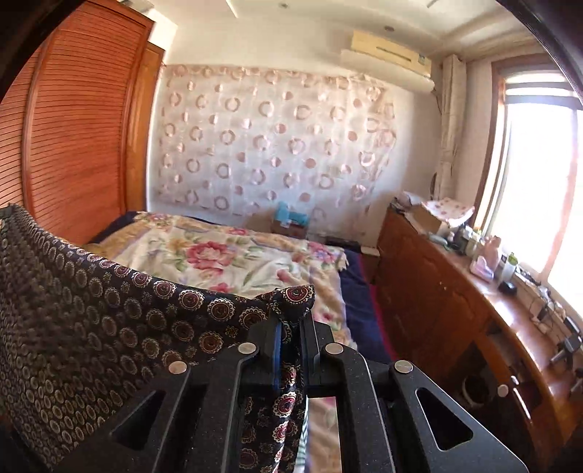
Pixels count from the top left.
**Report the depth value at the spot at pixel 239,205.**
The picture puts the spot at pixel 239,205 at a depth of 2.01 metres.

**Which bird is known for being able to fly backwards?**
The hummingbird

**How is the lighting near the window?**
The window is very bright and looks washed out by daylight.

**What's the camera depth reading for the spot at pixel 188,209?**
In camera coordinates, the spot at pixel 188,209 has a depth of 2.04 metres.

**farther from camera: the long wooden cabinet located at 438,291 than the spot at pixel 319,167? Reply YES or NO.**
NO.

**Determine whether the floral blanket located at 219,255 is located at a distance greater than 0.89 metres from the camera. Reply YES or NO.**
YES.

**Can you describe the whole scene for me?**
This is a bedroom with a bed, a brown cabinet along the right side under a window, and louvered doors on the left. A gripper in the foreground is holding up a dark patterned cloth. An air conditioner is mounted high on the far wall, near a pale covering with ring shapes on it.

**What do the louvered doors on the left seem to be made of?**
Reddish-brown wood

